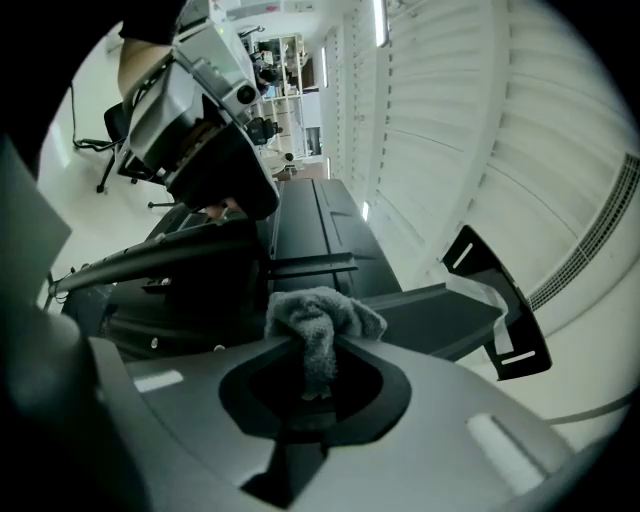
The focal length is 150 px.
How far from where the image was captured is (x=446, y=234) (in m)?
1.20

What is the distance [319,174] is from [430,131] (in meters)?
4.16

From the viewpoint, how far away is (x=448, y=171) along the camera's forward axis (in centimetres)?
106.0

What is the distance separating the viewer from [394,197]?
2090mm

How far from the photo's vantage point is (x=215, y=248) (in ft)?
0.45

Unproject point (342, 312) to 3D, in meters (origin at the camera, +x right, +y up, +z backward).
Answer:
(0.015, -0.039, -0.098)

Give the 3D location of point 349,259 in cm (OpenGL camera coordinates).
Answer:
(4.6, -0.6, -24.1)

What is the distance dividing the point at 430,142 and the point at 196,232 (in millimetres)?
2018

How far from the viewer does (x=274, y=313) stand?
102 millimetres

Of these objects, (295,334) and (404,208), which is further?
(404,208)

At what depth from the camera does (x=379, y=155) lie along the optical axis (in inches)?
84.92

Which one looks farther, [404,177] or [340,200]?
[404,177]

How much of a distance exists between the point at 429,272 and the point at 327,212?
5.866 feet

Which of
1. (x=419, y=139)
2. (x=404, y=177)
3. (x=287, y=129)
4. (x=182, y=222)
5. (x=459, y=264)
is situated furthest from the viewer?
(x=287, y=129)

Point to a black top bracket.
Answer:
(500,320)

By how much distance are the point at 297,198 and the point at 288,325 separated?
16.34 inches

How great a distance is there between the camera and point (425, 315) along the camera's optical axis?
112 mm

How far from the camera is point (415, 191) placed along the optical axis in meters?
1.61

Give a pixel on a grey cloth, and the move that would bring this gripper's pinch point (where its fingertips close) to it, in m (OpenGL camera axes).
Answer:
(320,316), offset (0.007, 0.013, 0.012)
